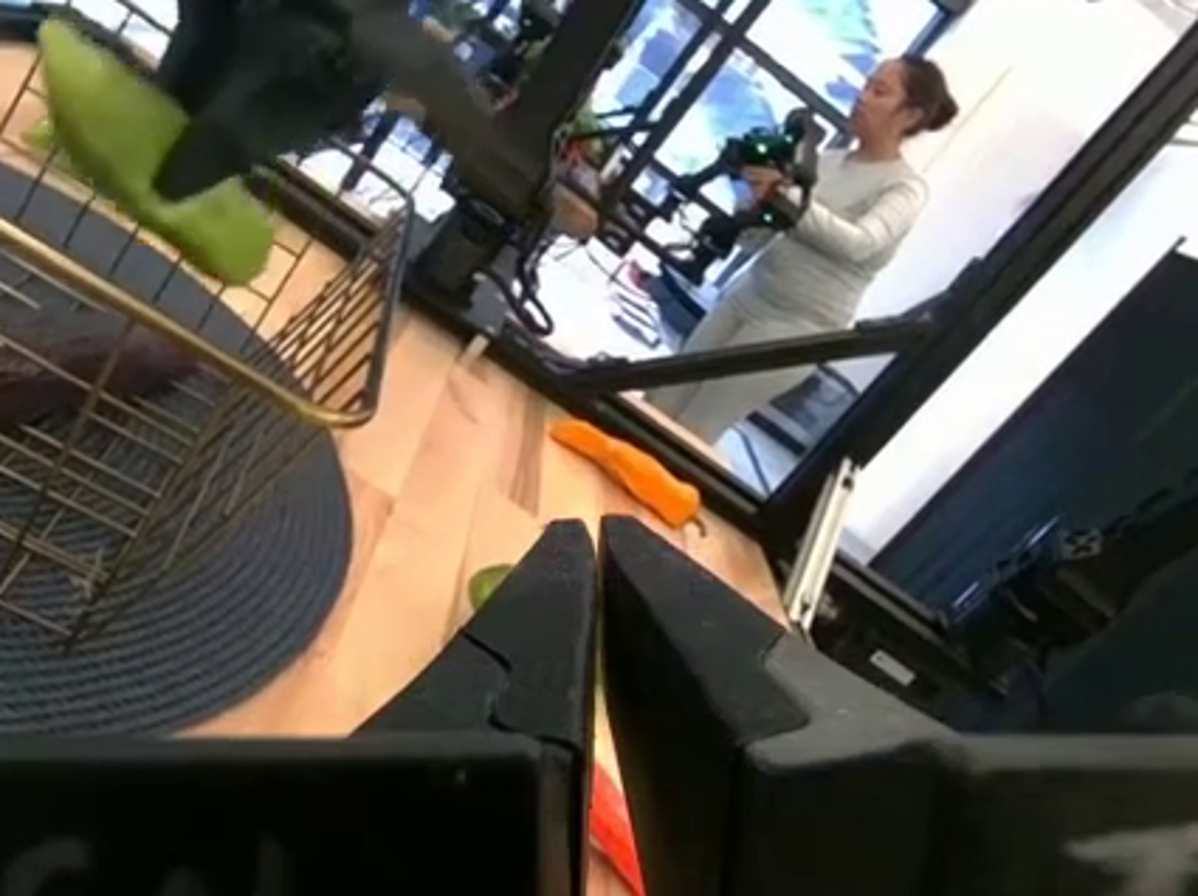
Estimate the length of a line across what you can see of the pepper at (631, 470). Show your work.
Physical size ~ 13.0 cm
Opposite edges: (562, 421), (697, 517)
Size in the image = sqrt((697 - 562)**2 + (517 - 421)**2) = 166 px
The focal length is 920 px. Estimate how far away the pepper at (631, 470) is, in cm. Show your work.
Distance = focal length * physical size / size in the image = 920 * 13.0 / 166 = 72.0 cm
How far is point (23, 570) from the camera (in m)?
0.293
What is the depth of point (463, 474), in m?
0.554
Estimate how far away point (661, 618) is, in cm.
7.8
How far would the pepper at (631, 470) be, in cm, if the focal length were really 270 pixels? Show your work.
Distance = focal length * physical size / size in the image = 270 * 13.0 / 166 = 21.1 cm
